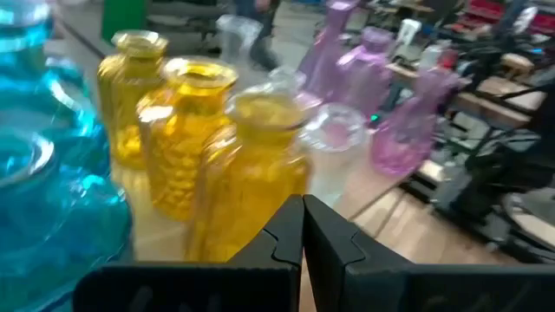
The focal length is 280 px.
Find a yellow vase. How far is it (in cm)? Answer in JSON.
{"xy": [130, 77], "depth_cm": 18.5}
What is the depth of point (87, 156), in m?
0.11
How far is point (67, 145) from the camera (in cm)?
10.3
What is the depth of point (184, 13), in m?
3.14
